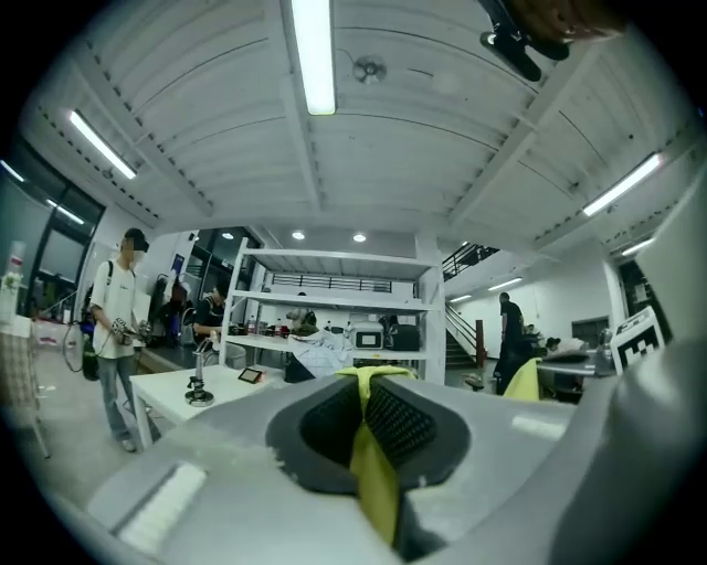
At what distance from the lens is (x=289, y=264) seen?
1.738 metres

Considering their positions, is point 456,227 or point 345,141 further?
point 456,227

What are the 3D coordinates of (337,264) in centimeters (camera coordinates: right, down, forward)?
(-22.3, -24.9, 166.4)

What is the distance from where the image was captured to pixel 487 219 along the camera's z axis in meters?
2.062

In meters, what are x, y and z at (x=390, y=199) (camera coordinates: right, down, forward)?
(0.403, -1.178, 2.020)

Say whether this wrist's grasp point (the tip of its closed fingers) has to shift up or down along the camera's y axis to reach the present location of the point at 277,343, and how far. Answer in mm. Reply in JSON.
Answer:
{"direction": "down", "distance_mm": 392}

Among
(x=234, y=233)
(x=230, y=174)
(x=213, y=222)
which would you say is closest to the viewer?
(x=230, y=174)

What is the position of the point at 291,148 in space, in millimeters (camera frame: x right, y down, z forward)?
(-694, -1428, 1333)

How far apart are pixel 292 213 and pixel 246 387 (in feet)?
6.906

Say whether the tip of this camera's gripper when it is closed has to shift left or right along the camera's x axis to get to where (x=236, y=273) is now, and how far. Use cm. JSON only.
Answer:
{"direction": "left", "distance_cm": 116.9}

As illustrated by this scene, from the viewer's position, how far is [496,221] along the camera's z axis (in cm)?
205.8

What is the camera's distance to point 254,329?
1.627m

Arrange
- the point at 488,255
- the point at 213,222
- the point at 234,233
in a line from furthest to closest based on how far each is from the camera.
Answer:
the point at 234,233 > the point at 488,255 > the point at 213,222

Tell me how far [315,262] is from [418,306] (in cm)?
107.1

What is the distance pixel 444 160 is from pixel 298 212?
6.181ft

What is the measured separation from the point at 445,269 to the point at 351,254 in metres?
5.798

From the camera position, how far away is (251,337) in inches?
57.98

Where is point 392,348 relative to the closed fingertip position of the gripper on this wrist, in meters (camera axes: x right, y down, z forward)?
(0.287, 0.478, 1.330)

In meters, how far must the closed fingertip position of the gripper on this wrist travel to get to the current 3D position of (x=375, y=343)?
1.410

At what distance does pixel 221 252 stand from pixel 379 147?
604.1 centimetres

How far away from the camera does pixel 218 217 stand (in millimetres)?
2078

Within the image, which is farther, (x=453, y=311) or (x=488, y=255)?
(x=453, y=311)

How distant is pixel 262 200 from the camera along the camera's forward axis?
2.063m

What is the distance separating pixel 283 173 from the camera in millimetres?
1646

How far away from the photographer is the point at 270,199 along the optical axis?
205.2 centimetres

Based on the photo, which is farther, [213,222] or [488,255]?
[488,255]

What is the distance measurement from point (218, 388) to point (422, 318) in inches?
74.85
